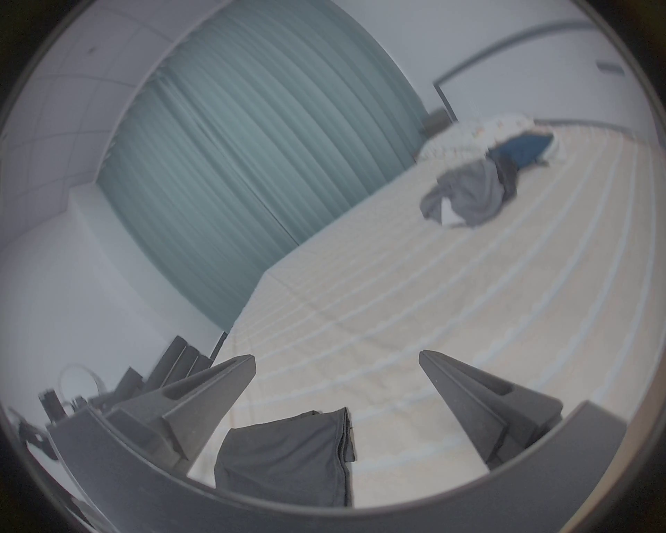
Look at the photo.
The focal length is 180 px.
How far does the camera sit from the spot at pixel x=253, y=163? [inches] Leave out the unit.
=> 52.3
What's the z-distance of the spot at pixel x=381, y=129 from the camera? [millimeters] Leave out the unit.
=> 1261
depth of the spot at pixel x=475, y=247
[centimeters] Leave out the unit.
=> 32.4
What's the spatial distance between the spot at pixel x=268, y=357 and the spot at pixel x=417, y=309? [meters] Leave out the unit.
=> 0.440
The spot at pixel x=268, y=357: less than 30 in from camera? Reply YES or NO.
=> YES
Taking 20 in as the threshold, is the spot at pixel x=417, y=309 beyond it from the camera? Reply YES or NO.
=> NO
